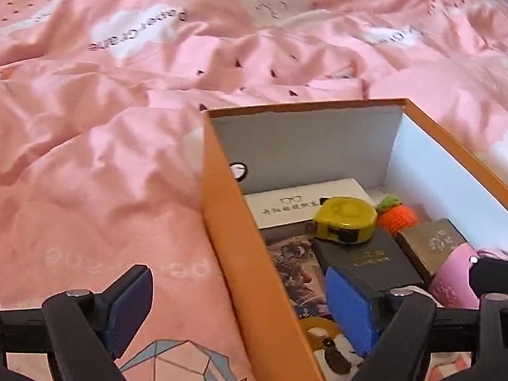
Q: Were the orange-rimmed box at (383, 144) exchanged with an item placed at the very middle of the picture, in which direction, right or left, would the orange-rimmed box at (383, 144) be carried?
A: left
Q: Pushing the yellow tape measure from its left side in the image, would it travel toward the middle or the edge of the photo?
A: the edge
